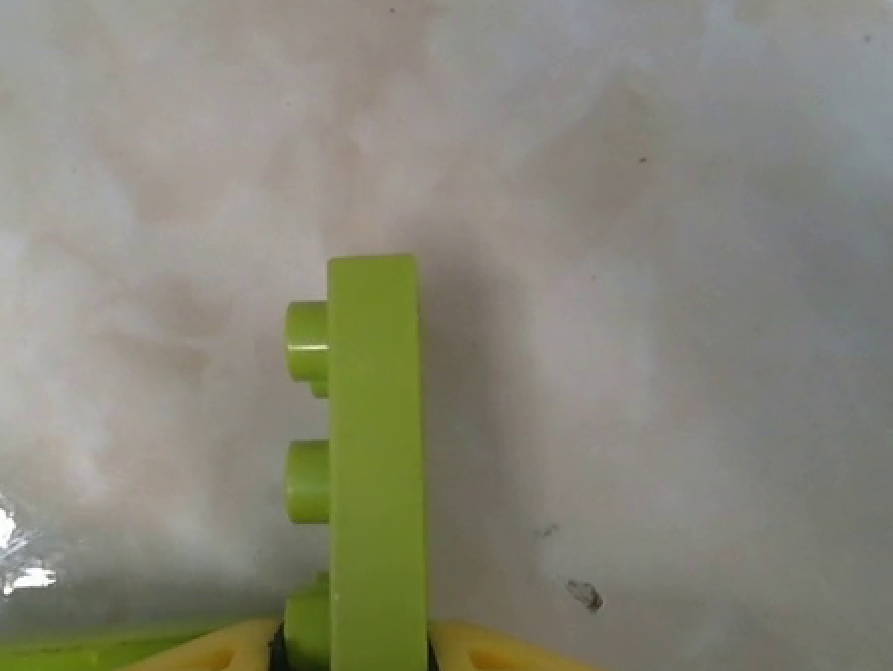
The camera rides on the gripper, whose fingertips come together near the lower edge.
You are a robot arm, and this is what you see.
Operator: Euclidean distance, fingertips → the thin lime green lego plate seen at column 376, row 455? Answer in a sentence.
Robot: The separation between the fingertips and the thin lime green lego plate seen at column 376, row 455 measures 2.9 cm.
